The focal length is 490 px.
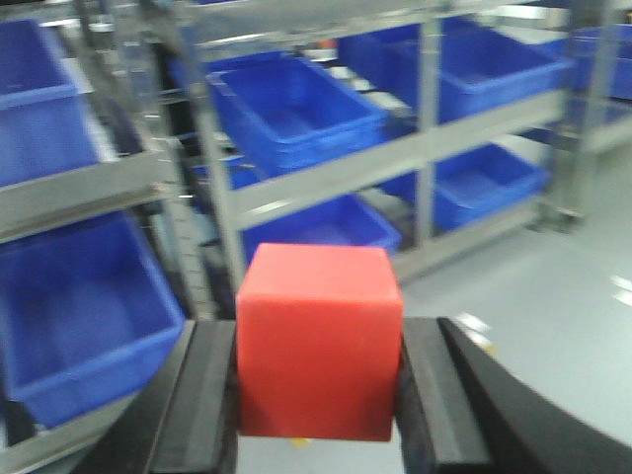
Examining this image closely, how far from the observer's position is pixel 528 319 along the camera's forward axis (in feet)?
5.215

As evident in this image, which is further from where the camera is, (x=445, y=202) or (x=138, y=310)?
(x=445, y=202)

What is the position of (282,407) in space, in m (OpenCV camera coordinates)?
(-0.006, 0.040, 0.105)

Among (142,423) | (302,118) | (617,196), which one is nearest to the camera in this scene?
(142,423)

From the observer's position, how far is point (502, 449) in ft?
0.240

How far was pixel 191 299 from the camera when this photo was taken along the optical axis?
1173 mm

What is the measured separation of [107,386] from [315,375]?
1128 millimetres

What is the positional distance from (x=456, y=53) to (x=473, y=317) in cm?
92.1

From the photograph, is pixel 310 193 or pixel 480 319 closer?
pixel 310 193

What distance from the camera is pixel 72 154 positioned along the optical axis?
850 mm

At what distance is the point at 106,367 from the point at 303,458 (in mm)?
545

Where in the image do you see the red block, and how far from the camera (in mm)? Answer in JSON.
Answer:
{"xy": [318, 346], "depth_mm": 98}

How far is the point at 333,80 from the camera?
141.6cm

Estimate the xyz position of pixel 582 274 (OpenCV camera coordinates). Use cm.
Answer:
(97.5, 20.0, 176.8)

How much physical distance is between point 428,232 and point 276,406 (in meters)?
1.556

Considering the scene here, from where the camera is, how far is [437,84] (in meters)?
1.472

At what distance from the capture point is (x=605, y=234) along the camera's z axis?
1969 mm

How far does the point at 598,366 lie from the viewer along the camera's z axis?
1.403 meters
